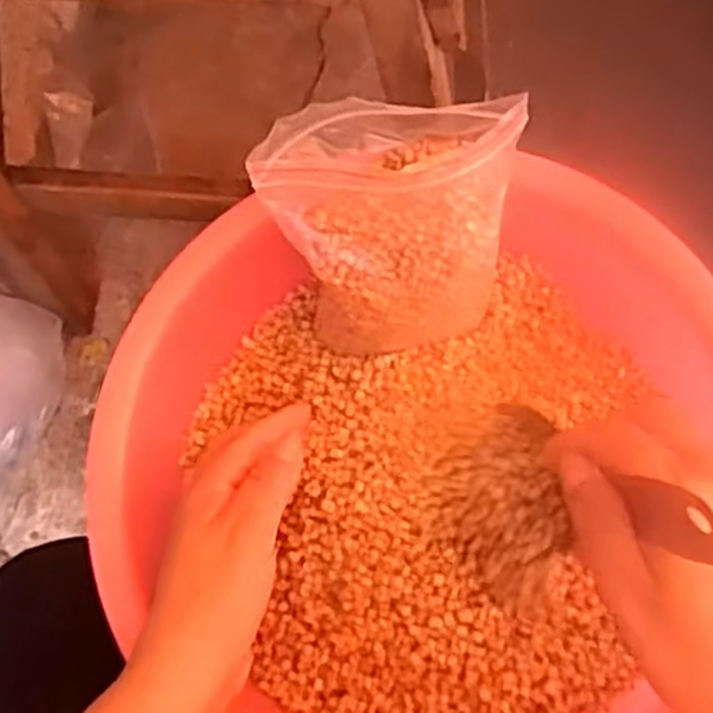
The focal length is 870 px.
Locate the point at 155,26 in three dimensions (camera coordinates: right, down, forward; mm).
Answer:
(-259, -428, 1111)

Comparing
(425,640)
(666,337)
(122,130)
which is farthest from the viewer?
(122,130)

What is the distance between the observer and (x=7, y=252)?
2.771 ft

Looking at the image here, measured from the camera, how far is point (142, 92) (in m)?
1.081

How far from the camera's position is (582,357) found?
0.492 metres

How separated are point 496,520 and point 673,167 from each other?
2.468ft

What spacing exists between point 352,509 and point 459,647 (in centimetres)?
7.9

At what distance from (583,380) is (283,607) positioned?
0.654 ft

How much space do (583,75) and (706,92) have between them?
0.152 meters

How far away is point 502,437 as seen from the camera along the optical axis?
1.350ft

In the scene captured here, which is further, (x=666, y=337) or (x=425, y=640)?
(x=666, y=337)

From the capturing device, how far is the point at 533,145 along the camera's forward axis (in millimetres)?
1080

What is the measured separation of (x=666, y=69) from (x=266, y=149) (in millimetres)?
853

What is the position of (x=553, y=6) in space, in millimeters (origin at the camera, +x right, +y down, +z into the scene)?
(261, -463, 1111)

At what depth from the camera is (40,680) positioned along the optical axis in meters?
0.527

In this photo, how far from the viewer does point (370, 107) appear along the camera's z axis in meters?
0.390

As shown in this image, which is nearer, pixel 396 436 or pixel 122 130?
pixel 396 436

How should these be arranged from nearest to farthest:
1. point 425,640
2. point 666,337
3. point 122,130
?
1. point 425,640
2. point 666,337
3. point 122,130

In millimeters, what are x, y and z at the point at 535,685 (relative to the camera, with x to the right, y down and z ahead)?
(83, 150, 413)

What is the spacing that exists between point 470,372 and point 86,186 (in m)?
0.510

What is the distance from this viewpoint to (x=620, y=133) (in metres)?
1.052

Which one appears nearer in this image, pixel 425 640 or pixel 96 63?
pixel 425 640

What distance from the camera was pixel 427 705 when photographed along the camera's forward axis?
423 mm
